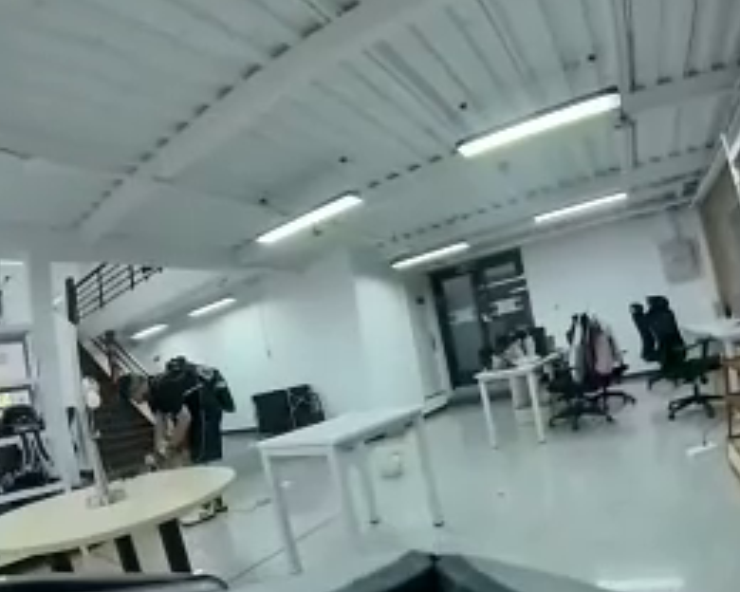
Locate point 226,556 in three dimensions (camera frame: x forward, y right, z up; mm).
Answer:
(2399, -957, -1608)

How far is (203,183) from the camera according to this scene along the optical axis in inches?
142.55

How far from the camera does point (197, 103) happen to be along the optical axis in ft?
8.626

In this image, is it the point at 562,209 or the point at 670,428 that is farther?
the point at 562,209

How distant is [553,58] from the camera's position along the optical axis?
101.05 inches

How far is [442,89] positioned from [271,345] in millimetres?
3620

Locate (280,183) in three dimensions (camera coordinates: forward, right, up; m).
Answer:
(3.962, -0.835, 1.038)

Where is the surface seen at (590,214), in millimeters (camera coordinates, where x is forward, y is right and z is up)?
(4592, 2553, 1005)

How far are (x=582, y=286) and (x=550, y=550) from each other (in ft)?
12.131

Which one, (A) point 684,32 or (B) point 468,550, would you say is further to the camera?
(A) point 684,32

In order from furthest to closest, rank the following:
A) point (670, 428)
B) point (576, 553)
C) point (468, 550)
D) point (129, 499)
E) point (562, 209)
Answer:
point (562, 209) > point (670, 428) > point (468, 550) > point (576, 553) > point (129, 499)

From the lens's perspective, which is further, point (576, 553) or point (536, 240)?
point (536, 240)

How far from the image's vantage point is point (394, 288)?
530.6 centimetres

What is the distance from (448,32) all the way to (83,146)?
8.203 ft

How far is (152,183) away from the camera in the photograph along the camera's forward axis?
307.7 cm

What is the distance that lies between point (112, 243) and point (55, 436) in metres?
1.922

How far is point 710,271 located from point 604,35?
10.992ft

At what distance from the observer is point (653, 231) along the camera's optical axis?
14.379ft

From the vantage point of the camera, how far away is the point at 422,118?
320.8cm

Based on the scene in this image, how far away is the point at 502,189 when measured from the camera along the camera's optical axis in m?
4.681

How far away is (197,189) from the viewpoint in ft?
11.571

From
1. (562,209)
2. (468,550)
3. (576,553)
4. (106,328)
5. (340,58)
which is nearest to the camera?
(576,553)

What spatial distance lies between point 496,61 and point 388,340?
3.289 meters
